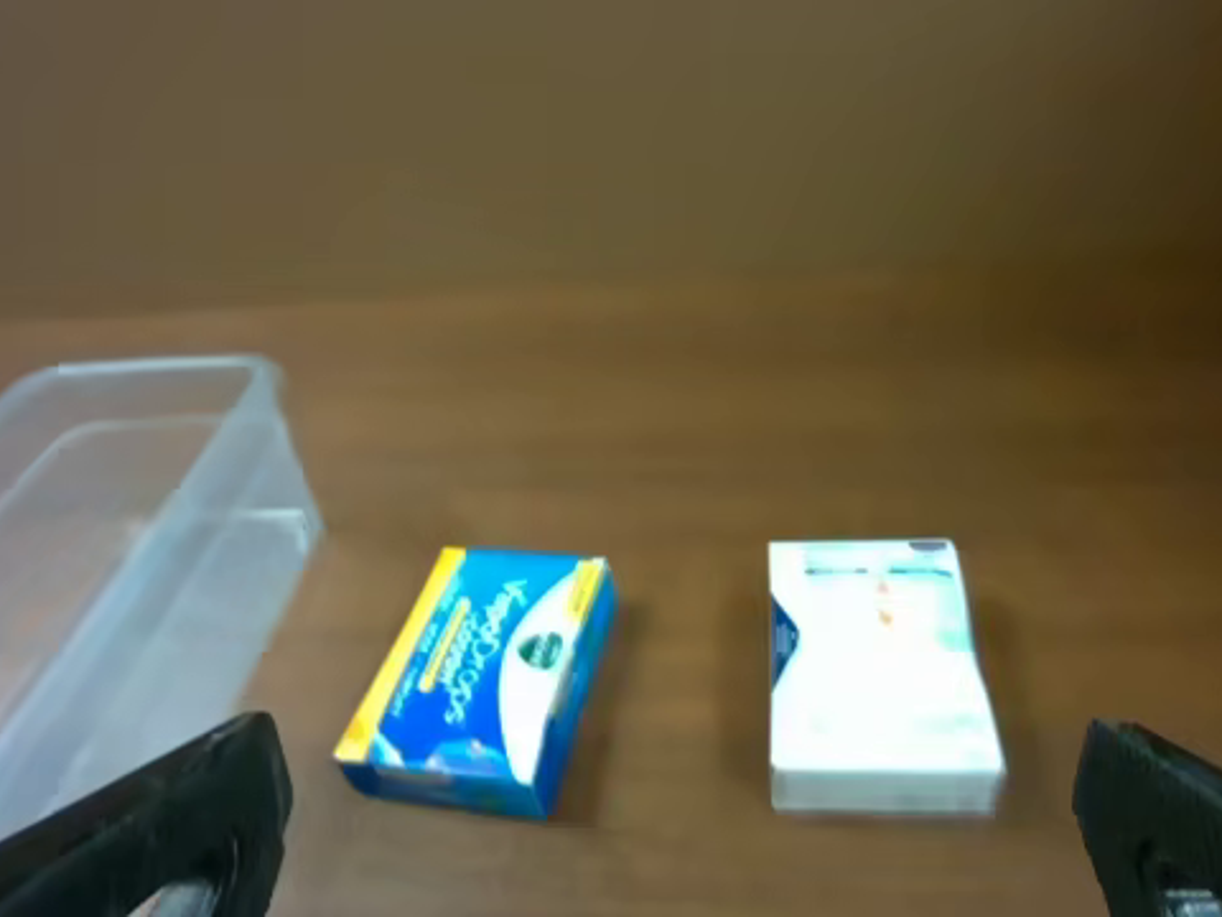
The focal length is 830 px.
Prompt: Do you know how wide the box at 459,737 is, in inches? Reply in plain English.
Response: Measured across, the box at 459,737 comes to 3.3 in.

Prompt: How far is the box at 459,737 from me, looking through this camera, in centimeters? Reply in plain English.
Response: Looking through the camera, the box at 459,737 is about 31.4 cm away.

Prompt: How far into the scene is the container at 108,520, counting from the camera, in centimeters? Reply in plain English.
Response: The camera sees the container at 108,520 at a depth of 45.7 cm.

